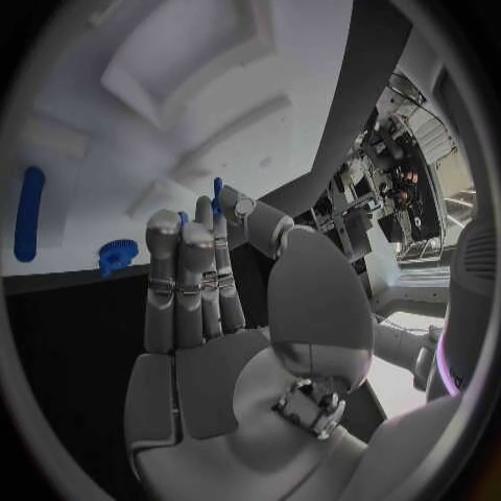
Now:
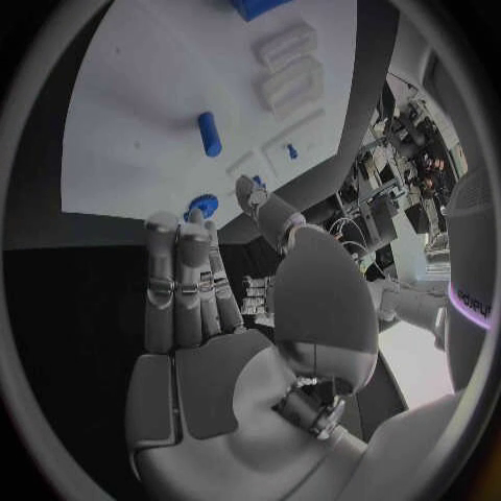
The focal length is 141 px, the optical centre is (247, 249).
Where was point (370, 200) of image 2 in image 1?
[344, 213]
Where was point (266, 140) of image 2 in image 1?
[175, 161]
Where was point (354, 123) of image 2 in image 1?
[339, 130]
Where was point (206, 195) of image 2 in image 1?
[117, 242]
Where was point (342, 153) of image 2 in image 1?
[319, 168]
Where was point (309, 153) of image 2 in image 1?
[267, 173]
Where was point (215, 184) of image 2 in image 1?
[121, 229]
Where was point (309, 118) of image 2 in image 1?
[257, 113]
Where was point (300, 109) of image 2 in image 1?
[231, 92]
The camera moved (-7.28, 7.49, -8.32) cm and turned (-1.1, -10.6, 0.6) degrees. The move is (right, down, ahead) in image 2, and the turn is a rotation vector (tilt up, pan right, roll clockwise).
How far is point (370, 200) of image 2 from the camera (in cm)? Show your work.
In image 1: (344, 213)
Lens distortion: too large to triangulate
Estimated depth ≈ 102.1 cm
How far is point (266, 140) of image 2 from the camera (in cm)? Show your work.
In image 1: (175, 161)
Lens distortion: too large to triangulate
Estimated depth ≈ 19.5 cm
